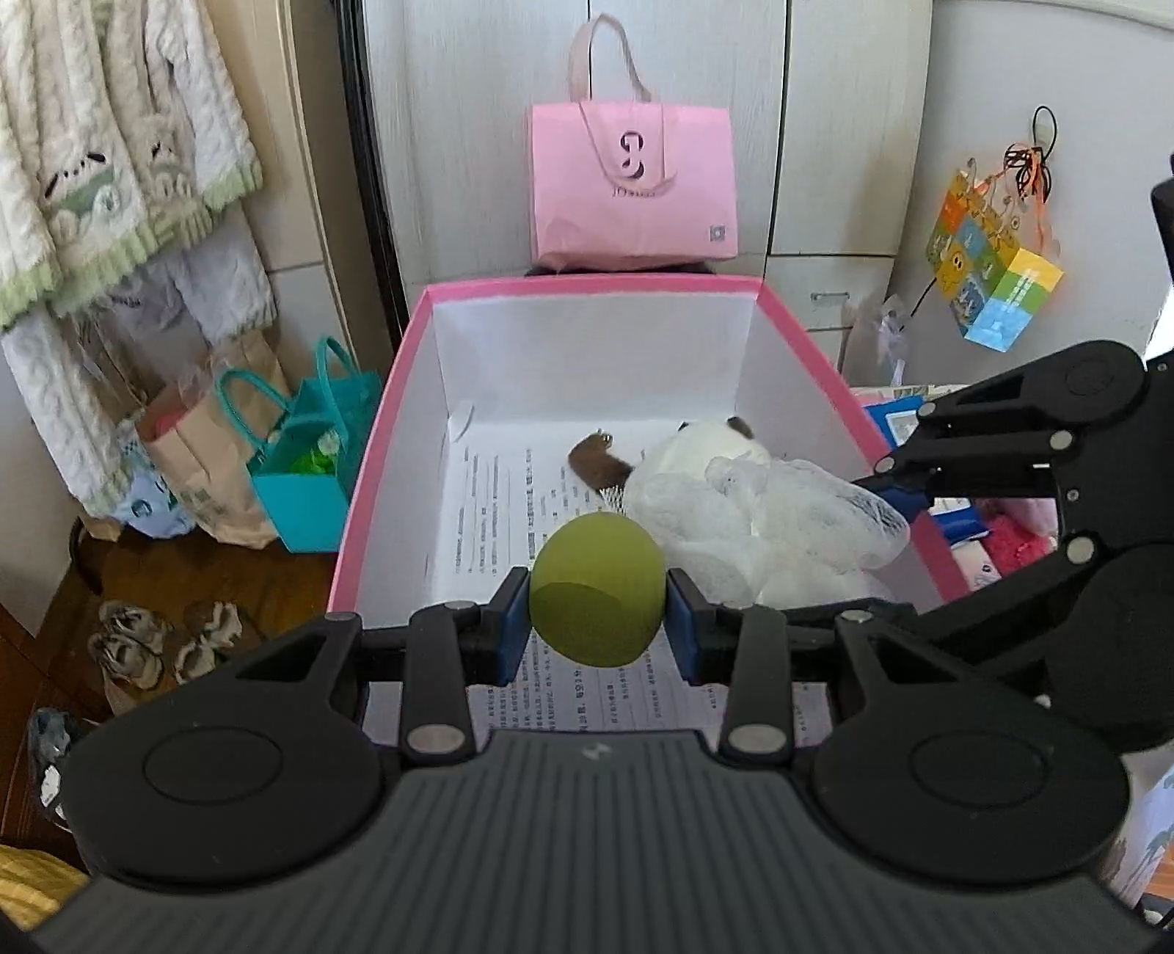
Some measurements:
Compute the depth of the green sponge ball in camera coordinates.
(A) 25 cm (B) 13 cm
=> B
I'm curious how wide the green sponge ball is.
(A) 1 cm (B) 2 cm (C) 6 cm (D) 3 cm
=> D
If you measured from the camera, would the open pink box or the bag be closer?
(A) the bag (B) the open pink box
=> B
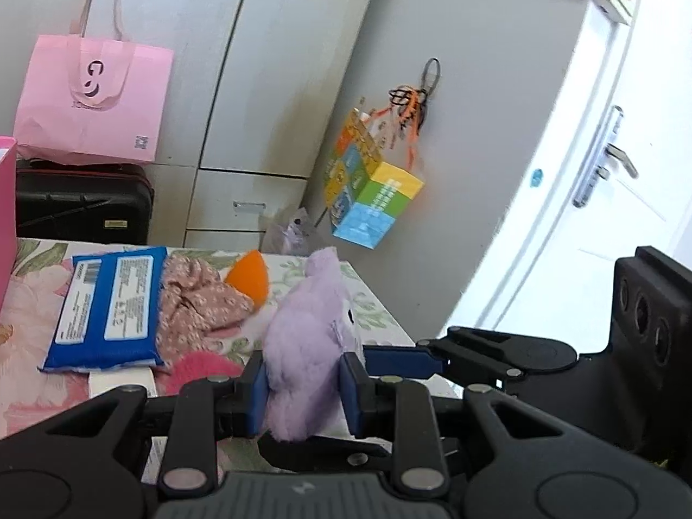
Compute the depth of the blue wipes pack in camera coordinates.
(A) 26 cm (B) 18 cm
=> A
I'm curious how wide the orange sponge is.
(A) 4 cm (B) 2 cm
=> A
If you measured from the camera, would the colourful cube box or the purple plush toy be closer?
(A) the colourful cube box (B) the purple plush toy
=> B
